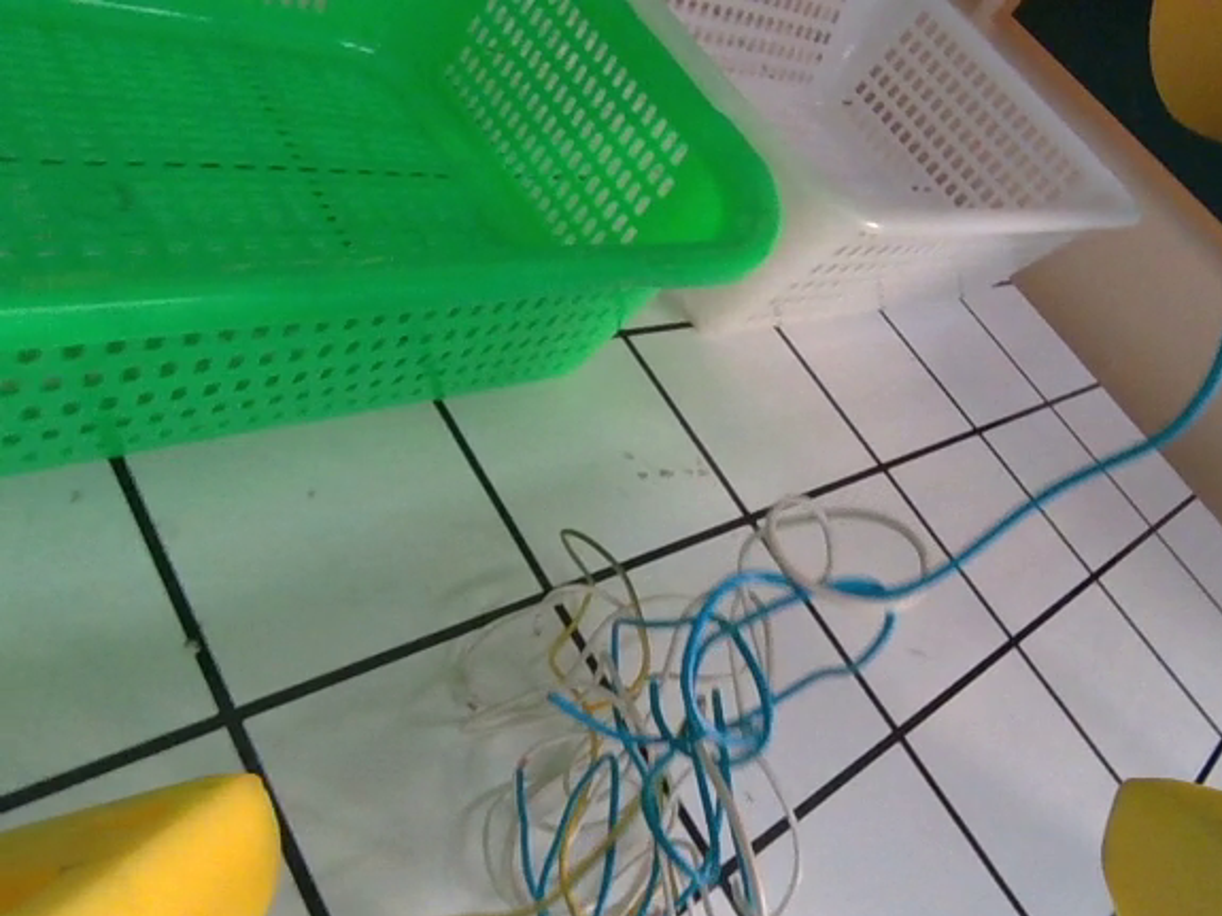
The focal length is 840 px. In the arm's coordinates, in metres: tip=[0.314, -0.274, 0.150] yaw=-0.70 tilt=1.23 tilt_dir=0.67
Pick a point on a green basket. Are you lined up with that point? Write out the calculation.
Green basket: pixel (285, 211)
Spot straight below the gripper: below the picture
Gap right in the picture: about -0.095 m
Gap up in the picture: about 0.247 m
Picture right, in the arm's axes = (cos(yaw), sin(yaw)) = (cos(-0.70), sin(-0.70)) = (0.765, -0.644)
Picture up, in the arm's axes = (-sin(yaw), cos(yaw)) = (0.644, 0.765)
Move = gap right * picture right + gap up * picture up = -0.095 * (0.765, -0.644) + 0.247 * (0.644, 0.765) = (0.086, 0.250) m
Target = tip + move = (0.314, -0.274) + (0.086, 0.250) = (0.400, -0.024) m
Distance to move = sqrt(0.086^2 + 0.250^2) = 0.264 m
Lined up (within 0.02 m)? 0.264 >= 0.02, so no
